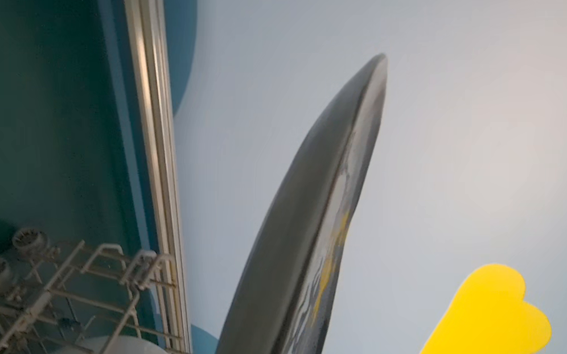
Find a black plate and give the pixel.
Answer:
(291, 316)

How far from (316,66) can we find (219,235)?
0.897 ft

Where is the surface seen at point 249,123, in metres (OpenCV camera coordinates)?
(-0.047, -0.057, 0.486)

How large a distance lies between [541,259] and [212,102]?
421 millimetres

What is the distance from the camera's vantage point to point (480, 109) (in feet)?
1.43

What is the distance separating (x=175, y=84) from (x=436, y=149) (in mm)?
305

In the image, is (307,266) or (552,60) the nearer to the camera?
(307,266)

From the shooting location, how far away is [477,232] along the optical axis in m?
0.50

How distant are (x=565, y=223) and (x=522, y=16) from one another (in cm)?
21.4

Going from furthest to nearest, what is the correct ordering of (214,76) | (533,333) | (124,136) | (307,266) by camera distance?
(533,333), (124,136), (214,76), (307,266)

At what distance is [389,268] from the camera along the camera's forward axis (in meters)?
0.55

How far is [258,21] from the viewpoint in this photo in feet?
1.41

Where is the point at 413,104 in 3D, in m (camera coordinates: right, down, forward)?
(0.125, -0.063, 0.444)

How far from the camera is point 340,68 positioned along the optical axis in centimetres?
43.9

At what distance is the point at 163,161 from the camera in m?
0.48

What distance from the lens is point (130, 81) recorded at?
18.17 inches

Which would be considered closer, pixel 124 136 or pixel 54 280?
pixel 54 280

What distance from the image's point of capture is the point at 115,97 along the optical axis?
47.6 cm
